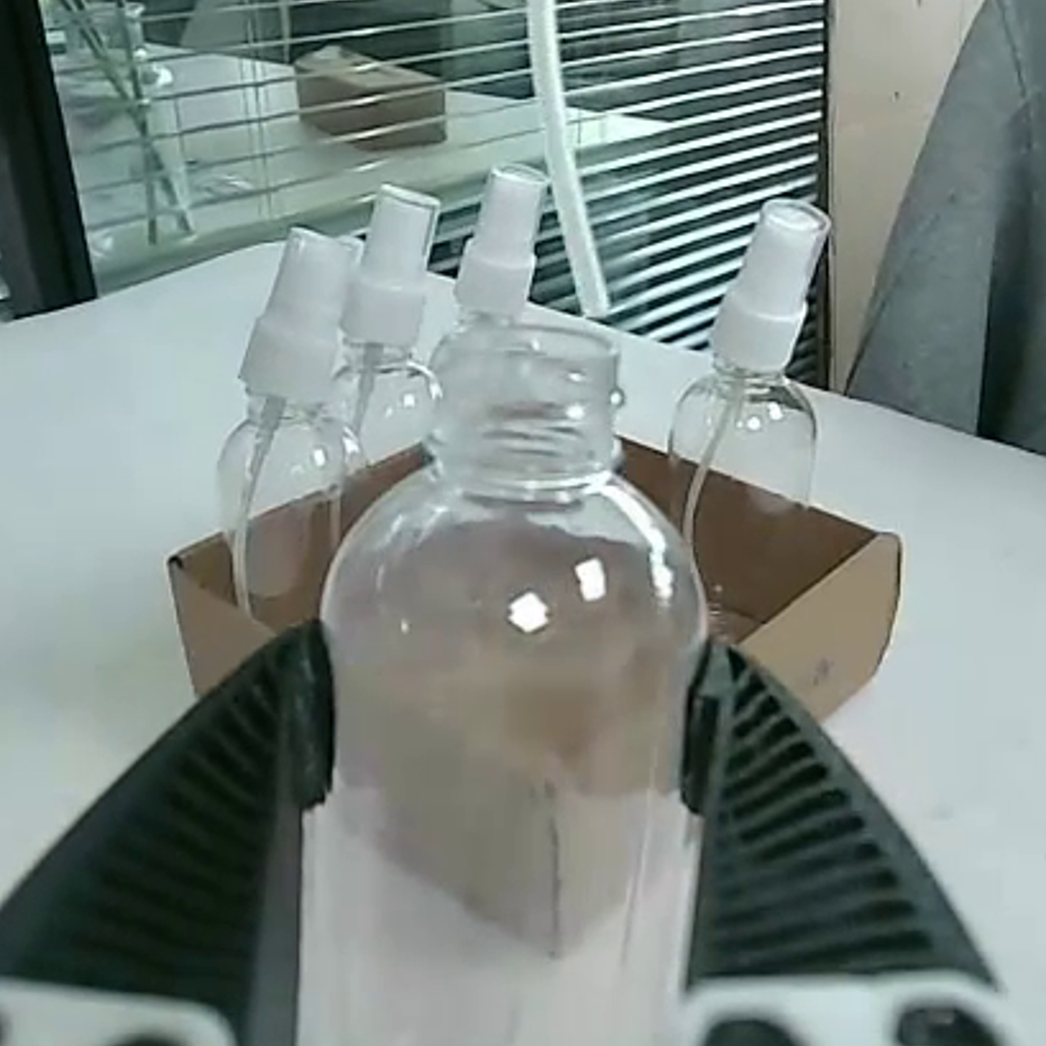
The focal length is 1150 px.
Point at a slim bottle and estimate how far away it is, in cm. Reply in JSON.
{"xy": [290, 451], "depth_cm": 29.5}
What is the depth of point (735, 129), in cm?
112.6
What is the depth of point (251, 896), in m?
0.092
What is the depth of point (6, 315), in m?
0.697
